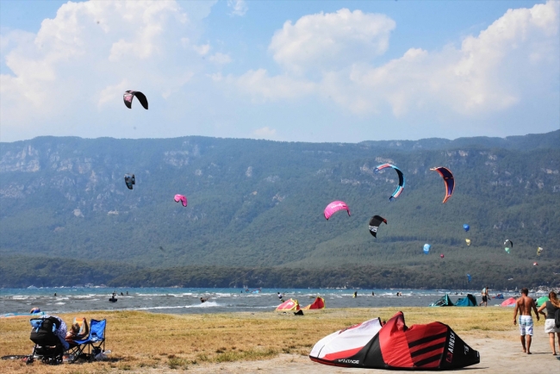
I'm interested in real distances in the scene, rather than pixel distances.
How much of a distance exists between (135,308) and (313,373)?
57.2 m

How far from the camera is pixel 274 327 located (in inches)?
1310

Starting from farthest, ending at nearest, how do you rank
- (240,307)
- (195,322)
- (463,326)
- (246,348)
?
(240,307) > (195,322) > (463,326) > (246,348)

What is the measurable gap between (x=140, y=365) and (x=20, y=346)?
26.5 feet

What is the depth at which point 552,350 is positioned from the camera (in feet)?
67.6

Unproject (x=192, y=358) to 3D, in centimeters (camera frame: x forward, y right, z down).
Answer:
(2114, -276, 539)

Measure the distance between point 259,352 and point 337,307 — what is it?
168ft

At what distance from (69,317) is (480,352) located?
32597mm

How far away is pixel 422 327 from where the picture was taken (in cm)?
1812

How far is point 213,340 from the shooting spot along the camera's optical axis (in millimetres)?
26094

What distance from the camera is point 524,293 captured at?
2127 centimetres

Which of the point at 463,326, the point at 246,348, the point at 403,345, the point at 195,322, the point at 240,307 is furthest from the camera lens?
the point at 240,307

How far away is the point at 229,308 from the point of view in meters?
71.5

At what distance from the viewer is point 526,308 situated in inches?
818

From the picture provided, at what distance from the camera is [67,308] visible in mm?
77938

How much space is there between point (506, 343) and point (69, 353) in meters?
15.2

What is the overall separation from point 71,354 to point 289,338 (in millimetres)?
9134

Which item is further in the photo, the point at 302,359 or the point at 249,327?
the point at 249,327

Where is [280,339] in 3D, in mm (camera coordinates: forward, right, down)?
(26188, 17, 5974)

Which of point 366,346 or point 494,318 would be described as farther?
point 494,318

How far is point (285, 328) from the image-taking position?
32.3 metres

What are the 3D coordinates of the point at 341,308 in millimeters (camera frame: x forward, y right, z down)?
(60812, 5589, 11060)
